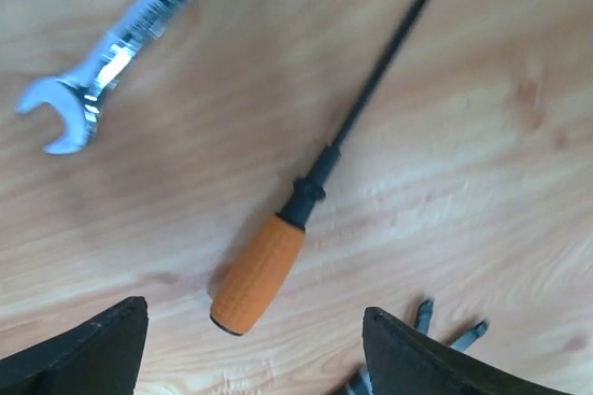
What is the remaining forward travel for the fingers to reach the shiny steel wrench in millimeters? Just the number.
92
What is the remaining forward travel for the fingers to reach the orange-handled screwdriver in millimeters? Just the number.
45
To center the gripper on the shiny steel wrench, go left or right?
left
